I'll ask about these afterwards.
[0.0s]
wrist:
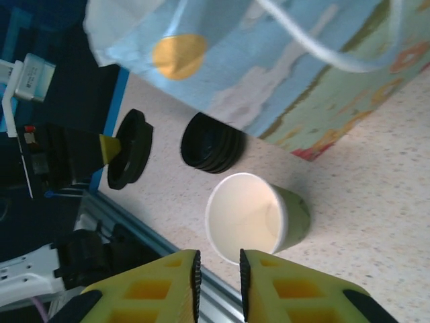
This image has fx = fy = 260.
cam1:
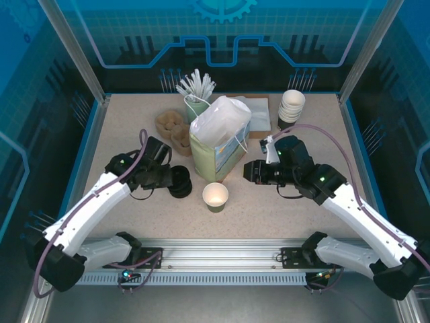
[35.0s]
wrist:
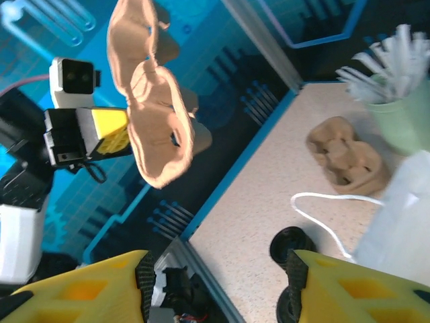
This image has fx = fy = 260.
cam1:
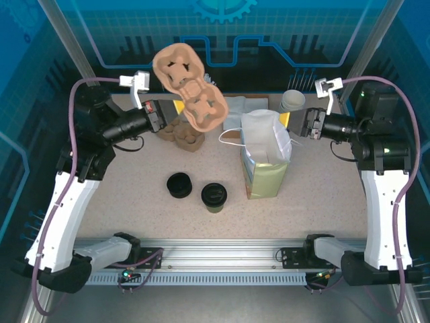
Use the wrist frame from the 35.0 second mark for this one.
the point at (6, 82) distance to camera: 652 millimetres
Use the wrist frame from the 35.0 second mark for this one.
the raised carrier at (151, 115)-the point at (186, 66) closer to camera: The raised carrier at (151, 115)
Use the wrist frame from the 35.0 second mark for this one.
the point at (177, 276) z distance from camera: 626 millimetres
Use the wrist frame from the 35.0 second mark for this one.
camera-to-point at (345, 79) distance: 515 millimetres
